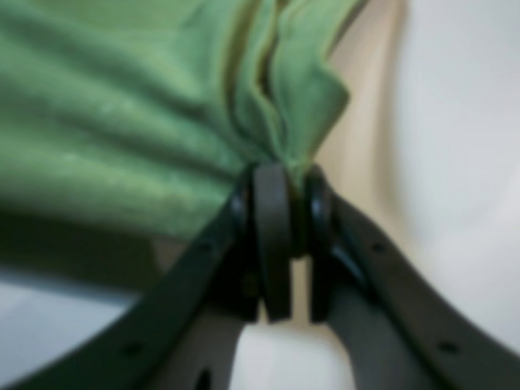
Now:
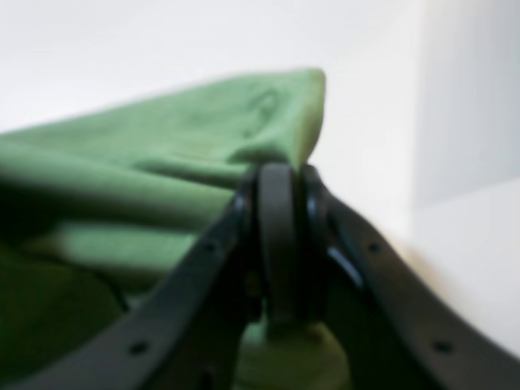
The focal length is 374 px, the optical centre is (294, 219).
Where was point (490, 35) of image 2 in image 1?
out of view
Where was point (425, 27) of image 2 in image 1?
out of view
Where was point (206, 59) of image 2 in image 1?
out of view
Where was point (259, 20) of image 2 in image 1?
out of view
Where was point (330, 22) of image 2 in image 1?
out of view
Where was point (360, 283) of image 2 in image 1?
on the gripper
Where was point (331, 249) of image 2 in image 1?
on the gripper
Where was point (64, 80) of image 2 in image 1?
out of view
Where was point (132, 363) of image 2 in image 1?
on the gripper
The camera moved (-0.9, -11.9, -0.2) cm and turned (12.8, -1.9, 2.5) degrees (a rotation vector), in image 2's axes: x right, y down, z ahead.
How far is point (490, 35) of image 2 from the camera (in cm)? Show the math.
In image 1: out of view, so can't triangulate
Estimated depth ≈ 28.3 cm
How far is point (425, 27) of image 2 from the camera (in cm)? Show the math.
In image 1: out of view, so can't triangulate
Estimated depth ≈ 28.0 cm
